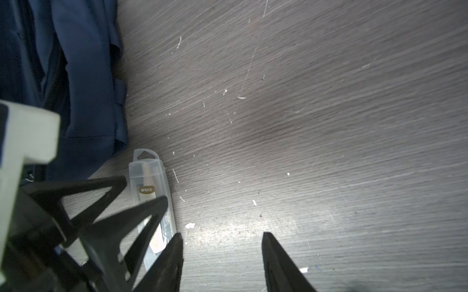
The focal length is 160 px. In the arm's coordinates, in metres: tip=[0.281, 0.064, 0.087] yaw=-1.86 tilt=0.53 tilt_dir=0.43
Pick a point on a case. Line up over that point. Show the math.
Case: at (151, 192)
Spot straight below the gripper: (250, 195)
Offset right in the image ≈ -0.109 m
Offset up in the image ≈ -0.004 m
Image right, in the arm's axes = (cos(yaw), sin(yaw)) = (cos(-1.86), sin(-1.86)) = (-0.285, -0.958)
Image up, in the arm's axes = (-sin(yaw), cos(yaw)) = (0.958, -0.285)
Move = offset right × image right + offset up × image up = -0.109 × (-0.285, -0.958) + (-0.004) × (0.958, -0.285) = (0.027, 0.106) m
Goal = tip + move = (0.281, 0.064) + (0.027, 0.106) = (0.308, 0.170) m
Distance to move = √(0.027² + 0.106²) = 0.109 m
Lined up already (within 0.02 m)? 0.109 ≥ 0.02, so no
